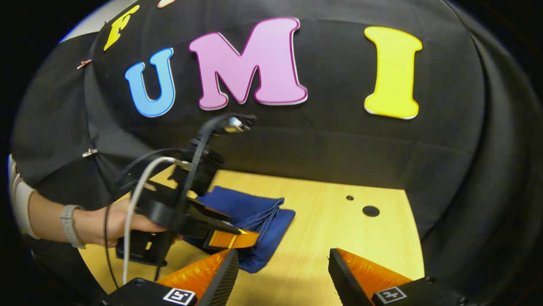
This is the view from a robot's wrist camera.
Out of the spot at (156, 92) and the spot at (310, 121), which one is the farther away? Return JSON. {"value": "spot at (156, 92)"}
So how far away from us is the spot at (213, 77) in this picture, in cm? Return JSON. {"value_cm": 54.2}
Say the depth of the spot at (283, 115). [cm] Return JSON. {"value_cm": 52.4}
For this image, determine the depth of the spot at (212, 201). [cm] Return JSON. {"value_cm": 55.8}
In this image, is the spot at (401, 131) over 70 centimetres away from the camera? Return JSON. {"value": false}
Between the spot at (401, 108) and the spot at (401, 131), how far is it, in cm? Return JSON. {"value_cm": 7.1}
